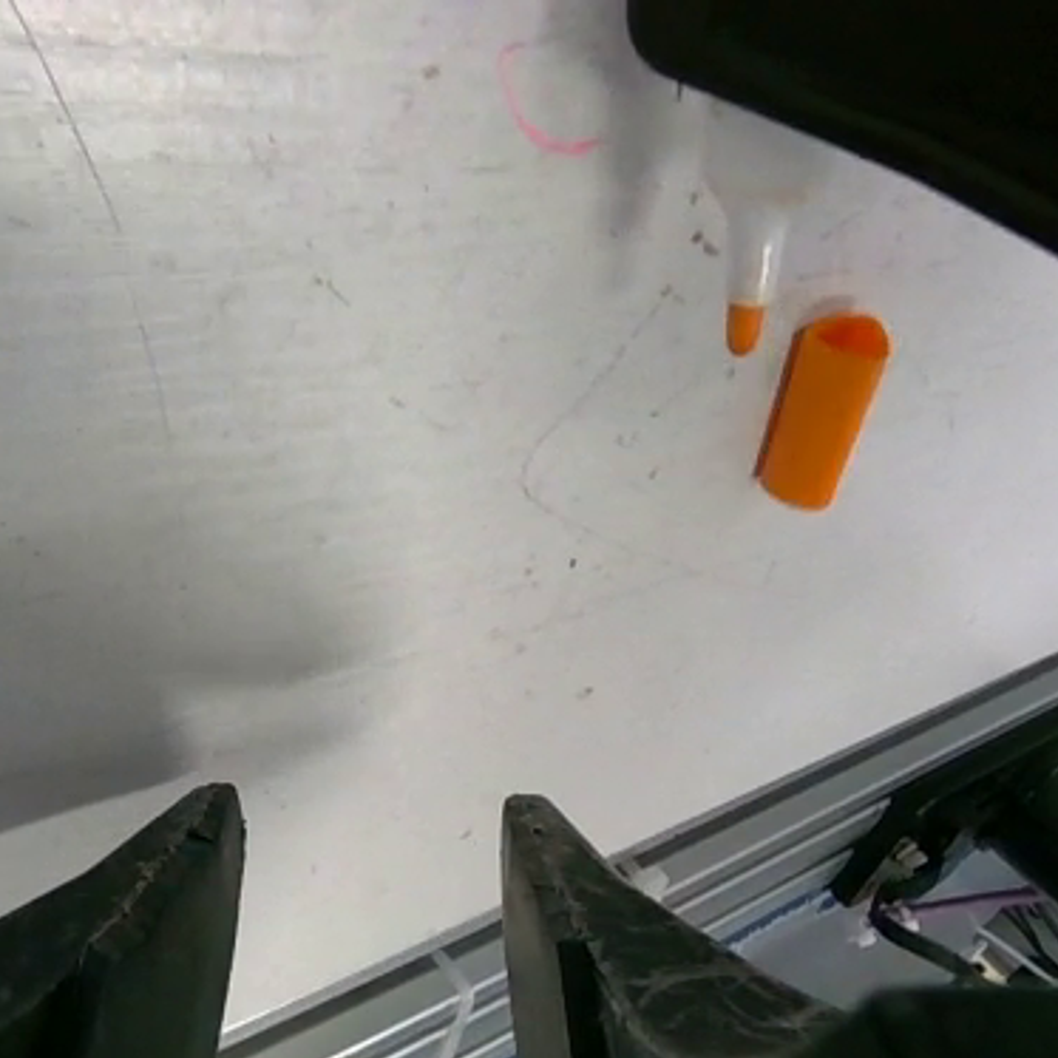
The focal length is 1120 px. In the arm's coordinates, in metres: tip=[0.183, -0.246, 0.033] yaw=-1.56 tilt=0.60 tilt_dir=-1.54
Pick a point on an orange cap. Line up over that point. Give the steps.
Orange cap: at (841, 353)
Where the gripper would land: (287, 714)
Error right in the image ≈ 0.090 m
Error up in the image ≈ 0.032 m
Image right, in the arm's axes = (cos(yaw), sin(yaw)) = (cos(-1.56), sin(-1.56)) = (0.011, -1.000)
Image up, in the arm's axes = (-sin(yaw), cos(yaw)) = (1.000, 0.011)
Move = error right × image right + error up × image up = 0.090 × (0.011, -1.000) + 0.032 × (1.000, 0.011) = (0.033, -0.090) m
Target = tip + move = (0.183, -0.246) + (0.033, -0.090) = (0.216, -0.336) m
Distance to move = √(0.033² + (-0.090)²) = 0.096 m
Lined up to begin with (within 0.02 m)? 0.096 ≥ 0.02, so no
